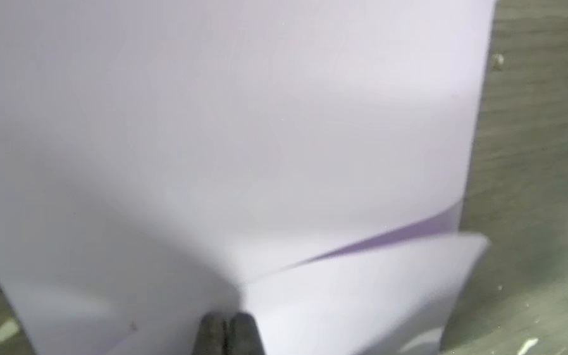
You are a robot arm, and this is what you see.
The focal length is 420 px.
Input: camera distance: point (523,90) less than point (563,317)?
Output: yes
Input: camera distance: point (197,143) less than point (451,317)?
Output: yes
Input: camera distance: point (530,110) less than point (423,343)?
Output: yes
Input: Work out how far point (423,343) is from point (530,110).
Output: 7.4 cm
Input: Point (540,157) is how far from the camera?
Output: 13.9 cm
